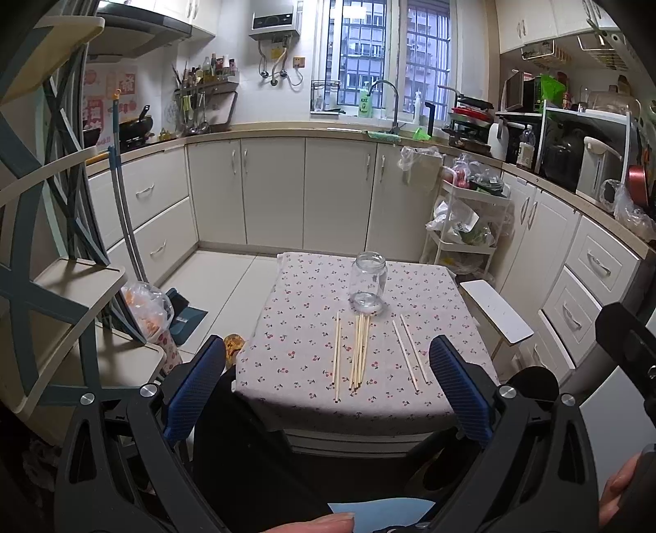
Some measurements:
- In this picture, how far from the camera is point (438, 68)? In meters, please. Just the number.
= 1.347
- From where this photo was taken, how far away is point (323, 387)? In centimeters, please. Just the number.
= 40.1
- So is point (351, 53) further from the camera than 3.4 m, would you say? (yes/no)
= No.
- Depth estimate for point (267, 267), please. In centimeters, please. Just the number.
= 149.9
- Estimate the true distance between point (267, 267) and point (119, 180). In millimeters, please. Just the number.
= 1006
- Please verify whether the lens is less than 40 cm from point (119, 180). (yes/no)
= No.
